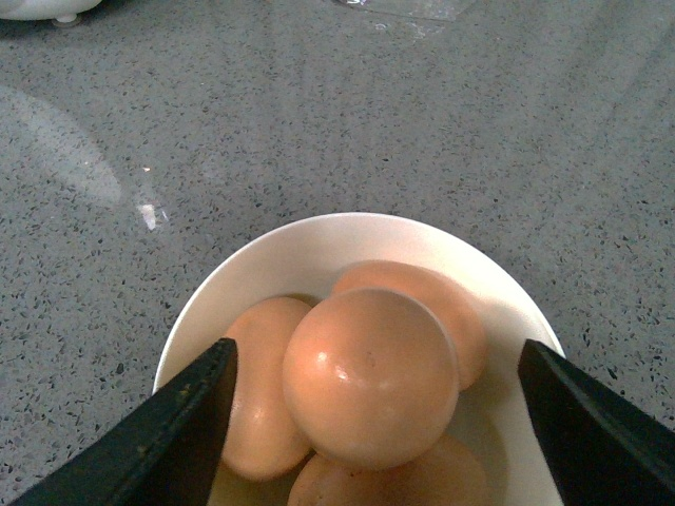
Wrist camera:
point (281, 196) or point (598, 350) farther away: point (281, 196)
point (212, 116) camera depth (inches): 9.4
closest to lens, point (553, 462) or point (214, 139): point (553, 462)
